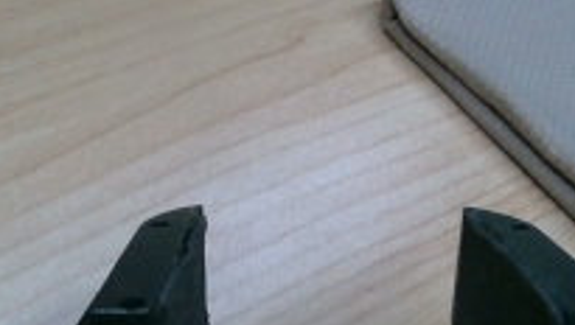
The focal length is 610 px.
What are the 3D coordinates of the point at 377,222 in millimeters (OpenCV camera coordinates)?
(22, 15, 149)

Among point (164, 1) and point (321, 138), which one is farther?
point (164, 1)

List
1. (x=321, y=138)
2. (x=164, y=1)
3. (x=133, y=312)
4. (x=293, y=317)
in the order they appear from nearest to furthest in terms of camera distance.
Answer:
(x=133, y=312) < (x=293, y=317) < (x=321, y=138) < (x=164, y=1)

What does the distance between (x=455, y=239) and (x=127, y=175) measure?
0.08 meters

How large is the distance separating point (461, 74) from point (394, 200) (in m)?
0.05

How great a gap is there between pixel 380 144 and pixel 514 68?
0.181ft

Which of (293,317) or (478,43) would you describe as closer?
(293,317)

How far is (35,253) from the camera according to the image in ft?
0.42

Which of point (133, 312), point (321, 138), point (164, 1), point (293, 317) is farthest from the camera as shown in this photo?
point (164, 1)

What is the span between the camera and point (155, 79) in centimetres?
16.5

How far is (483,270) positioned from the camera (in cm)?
8.9

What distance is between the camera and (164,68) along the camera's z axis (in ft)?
0.55

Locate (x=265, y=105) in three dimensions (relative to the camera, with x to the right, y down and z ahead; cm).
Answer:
(-0.6, -1.5, 16.7)

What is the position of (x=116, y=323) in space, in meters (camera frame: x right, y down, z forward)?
(-0.020, 0.019, 0.069)

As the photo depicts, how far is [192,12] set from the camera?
18.5 centimetres

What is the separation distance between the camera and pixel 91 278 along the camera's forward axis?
127mm

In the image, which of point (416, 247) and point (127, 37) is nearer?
point (416, 247)

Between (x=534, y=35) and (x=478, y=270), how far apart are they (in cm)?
13.9

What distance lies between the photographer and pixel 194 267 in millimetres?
88

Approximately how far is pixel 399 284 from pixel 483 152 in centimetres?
5.3

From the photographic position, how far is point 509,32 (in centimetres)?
20.2

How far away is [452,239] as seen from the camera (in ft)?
0.49

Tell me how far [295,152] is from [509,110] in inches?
2.47
